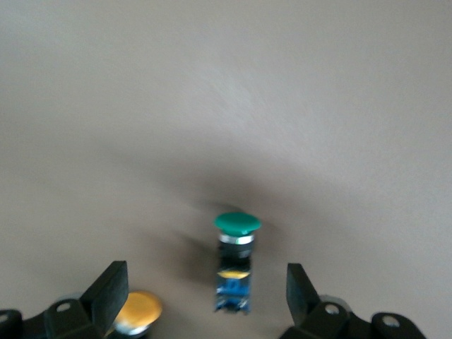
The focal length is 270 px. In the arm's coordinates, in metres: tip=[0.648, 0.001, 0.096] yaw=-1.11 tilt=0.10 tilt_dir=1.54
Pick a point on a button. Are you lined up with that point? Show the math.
Button: pixel (237, 224)
Where the gripper would land: (220, 235)
Error right in the image ≈ 0.014 m
Error up in the image ≈ 0.010 m
Image right, in the arm's axes = (cos(yaw), sin(yaw)) = (cos(-1.11), sin(-1.11)) = (0.445, -0.896)
Image up, in the arm's axes = (-sin(yaw), cos(yaw)) = (0.896, 0.445)
Move = error right × image right + error up × image up = 0.014 × (0.445, -0.896) + 0.010 × (0.896, 0.445) = (0.015, -0.008) m
Goal = tip + move = (0.648, 0.001) + (0.015, -0.008) = (0.663, -0.007) m
Distance to move = √(0.015² + (-0.008)²) = 0.017 m
Lined up (within 0.02 m)? 0.017 < 0.02, so yes
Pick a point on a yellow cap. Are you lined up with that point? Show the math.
Yellow cap: pixel (138, 311)
Where the gripper would land: (220, 235)
Error right in the image ≈ -0.077 m
Error up in the image ≈ -0.071 m
Image right, in the arm's axes = (cos(yaw), sin(yaw)) = (cos(-1.11), sin(-1.11)) = (0.445, -0.896)
Image up, in the arm's axes = (-sin(yaw), cos(yaw)) = (0.896, 0.445)
Move = error right × image right + error up × image up = -0.077 × (0.445, -0.896) + (-0.071) × (0.896, 0.445) = (-0.098, 0.037) m
Goal = tip + move = (0.648, 0.001) + (-0.098, 0.037) = (0.550, 0.038) m
Distance to move = √((-0.098)² + 0.037²) = 0.105 m
Lined up (within 0.02 m)? 0.105 ≥ 0.02, so no
